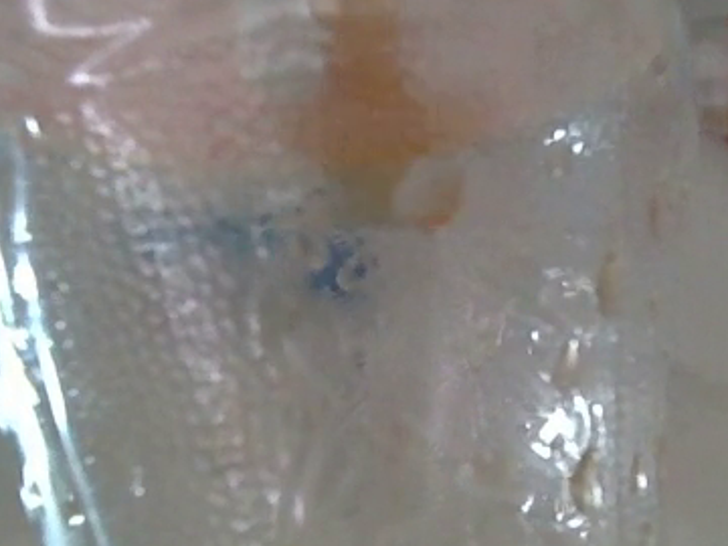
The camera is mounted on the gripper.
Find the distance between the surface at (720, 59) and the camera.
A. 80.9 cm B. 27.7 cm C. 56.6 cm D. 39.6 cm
D. 39.6 cm
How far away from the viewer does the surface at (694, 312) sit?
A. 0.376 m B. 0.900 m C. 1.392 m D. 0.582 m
A. 0.376 m
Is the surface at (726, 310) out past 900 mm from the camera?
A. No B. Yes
A. No
